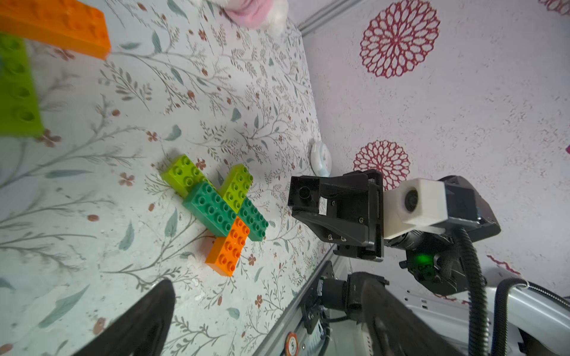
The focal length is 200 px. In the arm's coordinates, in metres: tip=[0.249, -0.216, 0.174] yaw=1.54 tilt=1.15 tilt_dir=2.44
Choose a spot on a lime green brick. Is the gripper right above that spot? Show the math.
Lime green brick: at (238, 181)
Going straight down, the gripper lands at: (125, 268)
Gap right in the picture: about 0.107 m
Gap up in the picture: about 0.102 m
Picture right, in the arm's axes = (cos(yaw), sin(yaw)) = (cos(1.54), sin(1.54)) = (0.031, 1.000)
Picture up, in the arm's axes = (-sin(yaw), cos(yaw)) = (-1.000, 0.031)
Move = gap right * picture right + gap up * picture up = 0.107 * (0.031, 1.000) + 0.102 * (-1.000, 0.031) = (-0.099, 0.110) m
Target = tip + move = (0.249, -0.216) + (-0.099, 0.110) = (0.150, -0.106) m
Distance to move = sqrt((-0.099)^2 + 0.110^2) = 0.148 m
Lined up (within 0.02 m)? 0.148 >= 0.02, so no
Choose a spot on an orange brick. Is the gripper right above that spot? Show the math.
Orange brick: at (224, 255)
Going straight down, the gripper lands at: (125, 268)
Gap right in the picture: about 0.092 m
Gap up in the picture: about 0.010 m
Picture right, in the arm's axes = (cos(yaw), sin(yaw)) = (cos(1.54), sin(1.54)) = (0.031, 1.000)
Picture up, in the arm's axes = (-sin(yaw), cos(yaw)) = (-1.000, 0.031)
Move = gap right * picture right + gap up * picture up = 0.092 * (0.031, 1.000) + 0.010 * (-1.000, 0.031) = (-0.007, 0.092) m
Target = tip + move = (0.249, -0.216) + (-0.007, 0.092) = (0.242, -0.124) m
Distance to move = sqrt((-0.007)^2 + 0.092^2) = 0.092 m
Lined up (within 0.02 m)? 0.092 >= 0.02, so no
